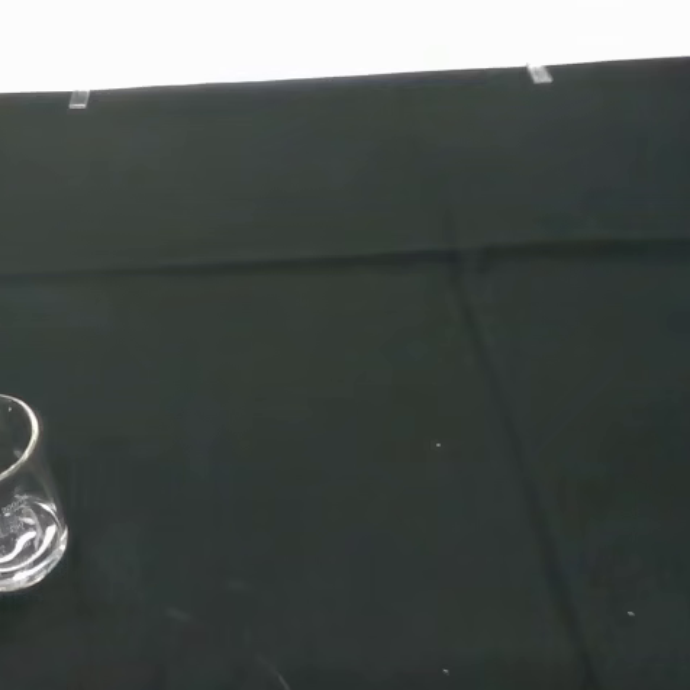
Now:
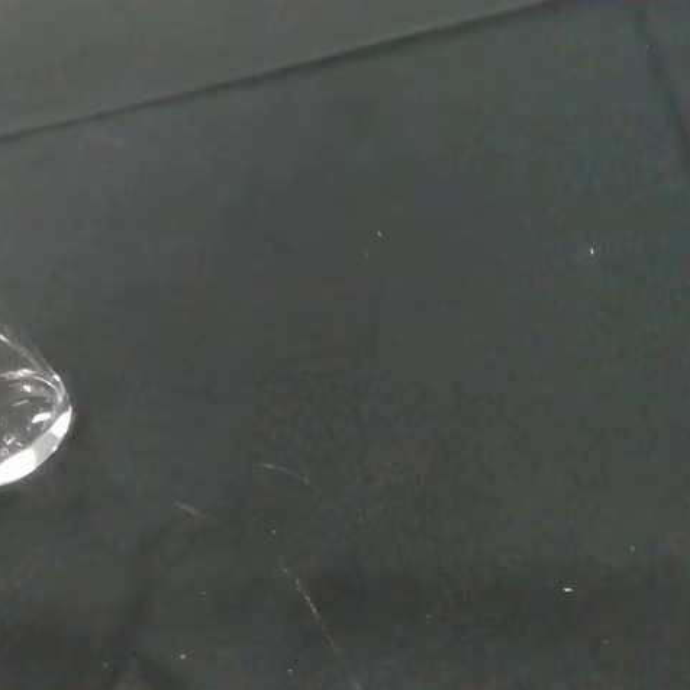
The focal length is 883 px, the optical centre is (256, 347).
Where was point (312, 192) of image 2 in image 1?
[239, 373]
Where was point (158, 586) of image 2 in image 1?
[163, 672]
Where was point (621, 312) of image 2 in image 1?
[461, 492]
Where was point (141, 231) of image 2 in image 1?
[100, 386]
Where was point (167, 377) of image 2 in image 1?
[143, 511]
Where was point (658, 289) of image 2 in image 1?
[482, 479]
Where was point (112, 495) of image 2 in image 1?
[112, 602]
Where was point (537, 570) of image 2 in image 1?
[424, 662]
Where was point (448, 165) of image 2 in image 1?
[338, 369]
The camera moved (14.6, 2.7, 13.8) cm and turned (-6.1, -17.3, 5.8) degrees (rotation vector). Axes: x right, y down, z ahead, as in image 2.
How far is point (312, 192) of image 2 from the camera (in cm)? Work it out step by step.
Same point in image 1: (239, 373)
Lens distortion: small
With the camera's turn undone = (239, 373) rotated by (6.1, 17.3, -5.8) degrees = (511, 265)
Parallax in x = 511 - 312 = 199 px
Pixels from centre = 511 - 256 = 255 px
Depth = (focal length * move right - pixels from centre * move ahead) / parallax = (883 * 14.6 - 255 * 13.8) / 199 = (12891.8 - 3519) / 199 = 9372.8 / 199 = 47.1 cm
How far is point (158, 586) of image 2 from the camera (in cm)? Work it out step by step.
Same point in image 1: (163, 672)
Lens distortion: small
With the camera's turn undone = (163, 672) rotated by (6.1, 17.3, -5.8) degrees = (459, 568)
Parallax in x = 459 - 158 = 301 px
Pixels from centre = 459 - 256 = 203 px
Depth = (focal length * move right - pixels from centre * move ahead) / parallax = (883 * 14.6 - 203 * 13.8) / 301 = (12891.8 - 2801.4) / 301 = 10090.4 / 301 = 33.5 cm
